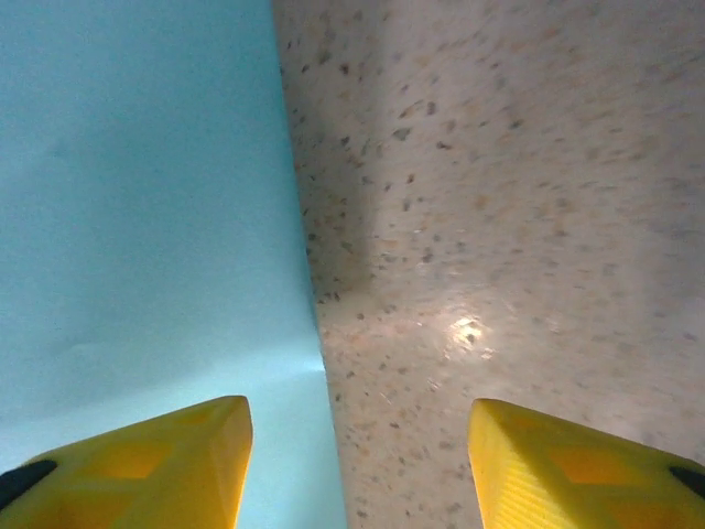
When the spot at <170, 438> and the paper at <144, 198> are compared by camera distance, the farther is the paper at <144, 198>.
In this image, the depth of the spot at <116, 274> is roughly 0.105 m.
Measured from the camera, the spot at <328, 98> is 0.105 m away.
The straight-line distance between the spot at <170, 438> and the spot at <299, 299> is 0.053 m.
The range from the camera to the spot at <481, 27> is 0.106 m.
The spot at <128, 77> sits 0.094 m from the camera.
